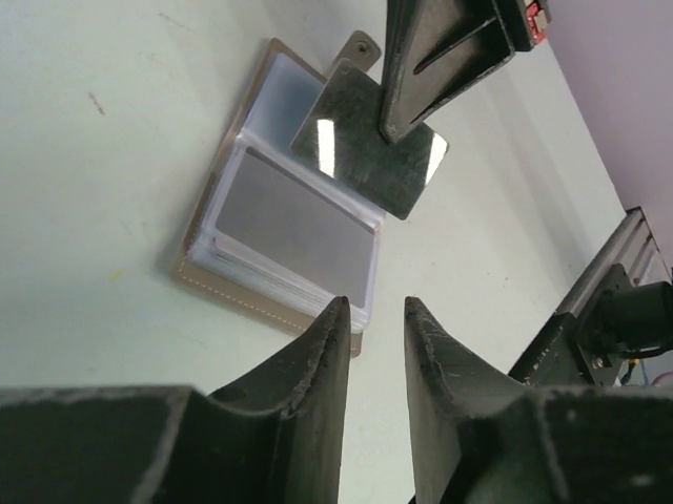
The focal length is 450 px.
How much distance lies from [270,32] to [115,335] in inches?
7.70

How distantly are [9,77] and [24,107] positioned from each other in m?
0.013

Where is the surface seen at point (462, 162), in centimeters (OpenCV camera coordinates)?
(10.6, -7.5, 37.0)

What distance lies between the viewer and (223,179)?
209 mm

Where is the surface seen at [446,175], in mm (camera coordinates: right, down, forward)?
(87, -60, 348)

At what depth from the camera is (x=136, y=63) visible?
8.46 inches

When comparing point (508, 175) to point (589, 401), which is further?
point (508, 175)

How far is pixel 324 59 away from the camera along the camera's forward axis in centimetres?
29.8

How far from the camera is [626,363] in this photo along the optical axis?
0.444 meters

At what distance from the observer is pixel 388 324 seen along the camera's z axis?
10.35 inches

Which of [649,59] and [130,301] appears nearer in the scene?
[130,301]

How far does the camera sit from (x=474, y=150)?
389 millimetres

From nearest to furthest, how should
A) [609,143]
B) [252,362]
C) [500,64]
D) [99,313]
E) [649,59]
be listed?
1. [99,313]
2. [252,362]
3. [500,64]
4. [649,59]
5. [609,143]

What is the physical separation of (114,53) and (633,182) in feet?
2.352

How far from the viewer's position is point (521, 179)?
0.431 m

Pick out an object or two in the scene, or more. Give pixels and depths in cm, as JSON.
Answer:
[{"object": "dark card", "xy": [359, 159], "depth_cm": 24.4}, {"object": "open card holder", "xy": [280, 225], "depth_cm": 21.8}]

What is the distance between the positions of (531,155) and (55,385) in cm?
45.2

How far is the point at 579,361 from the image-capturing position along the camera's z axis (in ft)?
1.263
